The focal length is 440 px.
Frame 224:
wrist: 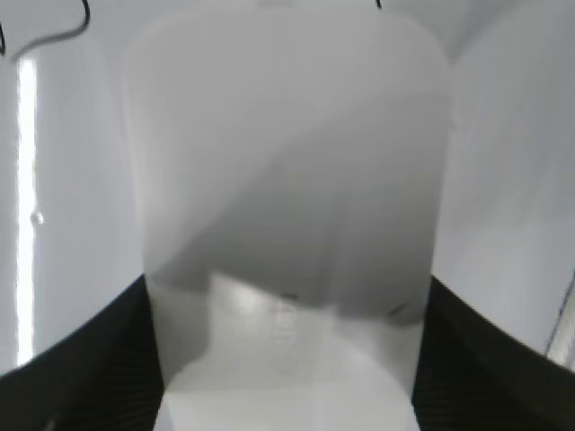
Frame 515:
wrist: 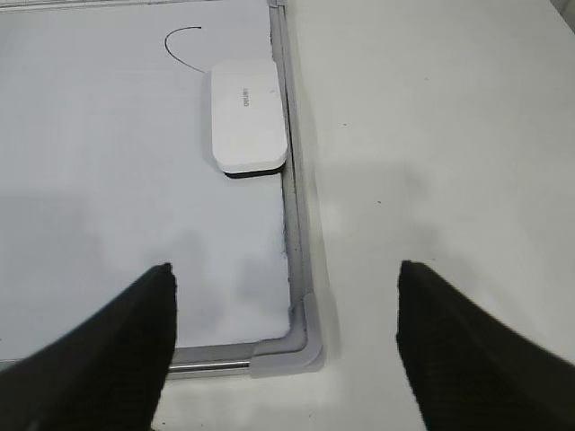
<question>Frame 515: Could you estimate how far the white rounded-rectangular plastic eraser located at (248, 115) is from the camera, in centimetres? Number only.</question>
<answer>39.5</answer>
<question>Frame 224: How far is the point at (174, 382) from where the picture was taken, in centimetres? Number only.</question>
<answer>10.5</answer>
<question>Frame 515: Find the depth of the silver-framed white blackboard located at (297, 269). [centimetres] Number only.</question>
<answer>32.5</answer>
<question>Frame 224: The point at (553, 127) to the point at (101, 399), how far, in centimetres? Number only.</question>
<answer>18.8</answer>
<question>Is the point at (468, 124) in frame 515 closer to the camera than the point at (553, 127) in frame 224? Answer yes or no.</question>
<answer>No</answer>
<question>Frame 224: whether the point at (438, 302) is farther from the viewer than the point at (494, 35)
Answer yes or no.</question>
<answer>No</answer>
